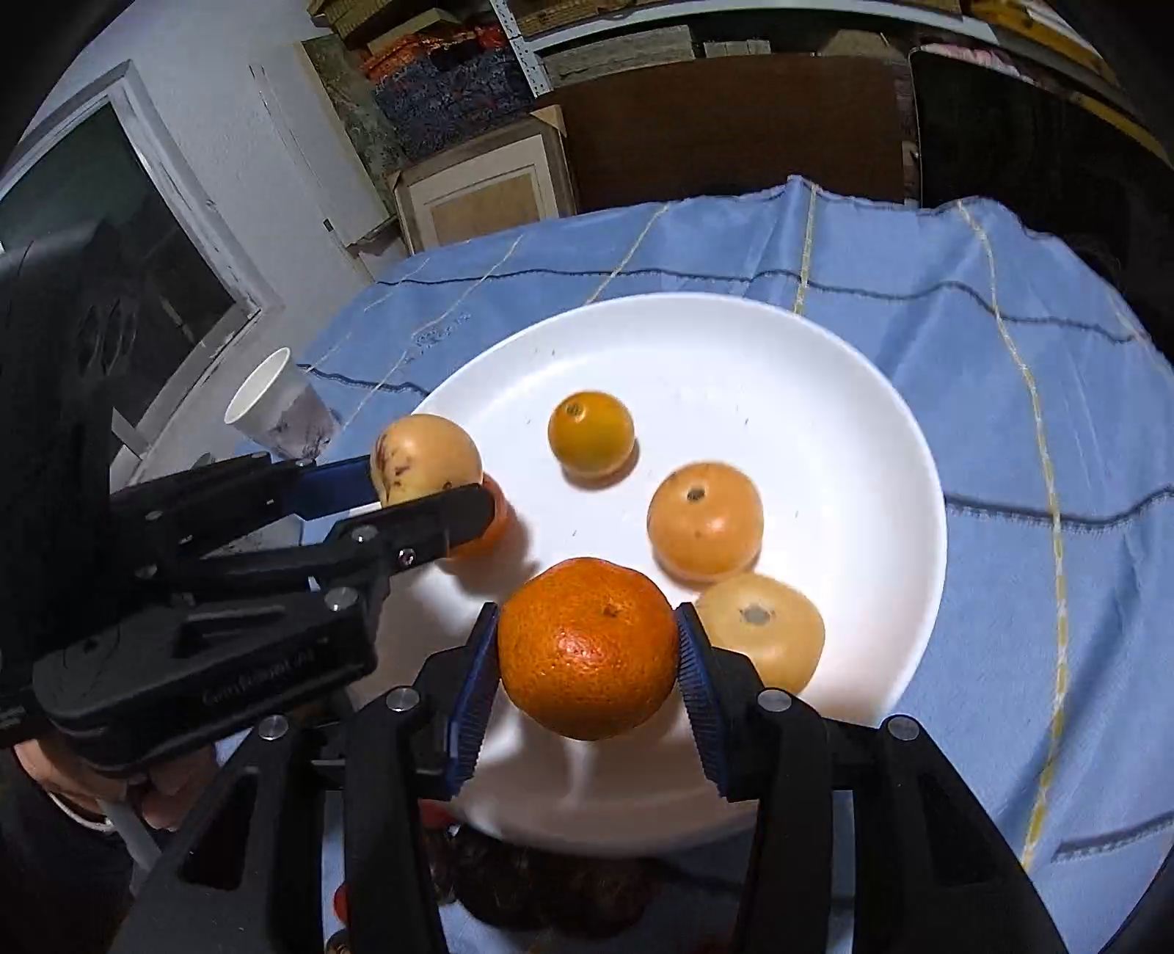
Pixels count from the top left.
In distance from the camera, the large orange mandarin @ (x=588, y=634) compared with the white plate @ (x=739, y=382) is closer.
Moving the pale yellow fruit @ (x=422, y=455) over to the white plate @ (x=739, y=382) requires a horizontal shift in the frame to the right.
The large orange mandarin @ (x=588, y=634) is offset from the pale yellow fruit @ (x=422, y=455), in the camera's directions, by 5.1 cm to the right, 4.2 cm down and 3.9 cm back.
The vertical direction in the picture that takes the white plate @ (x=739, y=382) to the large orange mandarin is down.
